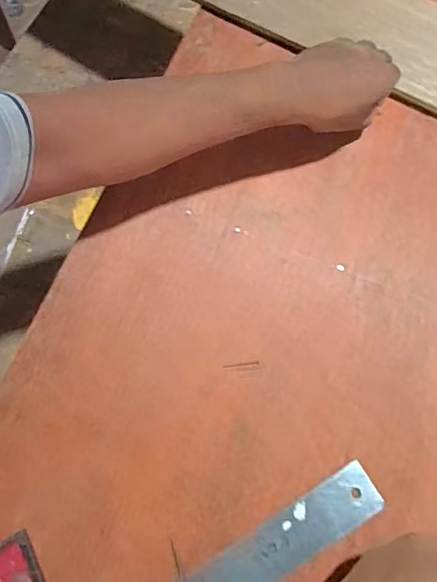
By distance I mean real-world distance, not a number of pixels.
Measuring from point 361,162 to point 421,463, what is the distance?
0.911ft

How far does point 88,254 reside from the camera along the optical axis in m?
0.49

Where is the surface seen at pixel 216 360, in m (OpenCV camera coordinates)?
(-0.005, 0.058, 0.478)

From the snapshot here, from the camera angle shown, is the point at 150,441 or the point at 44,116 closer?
the point at 44,116

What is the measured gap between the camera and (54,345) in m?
0.47

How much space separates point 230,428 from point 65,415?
146 millimetres

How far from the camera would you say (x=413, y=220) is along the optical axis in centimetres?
51.9

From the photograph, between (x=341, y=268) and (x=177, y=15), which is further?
(x=177, y=15)

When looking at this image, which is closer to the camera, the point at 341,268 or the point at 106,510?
the point at 106,510

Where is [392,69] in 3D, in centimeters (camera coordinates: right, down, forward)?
(17.4, -22.7, 49.6)

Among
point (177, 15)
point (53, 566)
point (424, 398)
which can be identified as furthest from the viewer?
point (177, 15)

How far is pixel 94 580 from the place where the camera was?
1.407ft

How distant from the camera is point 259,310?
19.30 inches

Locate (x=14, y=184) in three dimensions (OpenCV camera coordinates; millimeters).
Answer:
(-153, -79, 346)

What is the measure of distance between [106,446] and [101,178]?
0.767ft

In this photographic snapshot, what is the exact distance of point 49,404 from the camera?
0.46 m

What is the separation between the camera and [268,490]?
0.45 m

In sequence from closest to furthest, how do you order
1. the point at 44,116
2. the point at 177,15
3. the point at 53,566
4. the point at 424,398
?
the point at 44,116 → the point at 53,566 → the point at 424,398 → the point at 177,15

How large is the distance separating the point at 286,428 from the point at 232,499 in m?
0.07

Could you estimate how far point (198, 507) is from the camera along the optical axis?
0.45m

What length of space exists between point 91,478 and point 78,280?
0.565ft

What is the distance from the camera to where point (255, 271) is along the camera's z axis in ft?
1.64

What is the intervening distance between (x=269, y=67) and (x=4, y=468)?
42.8 centimetres
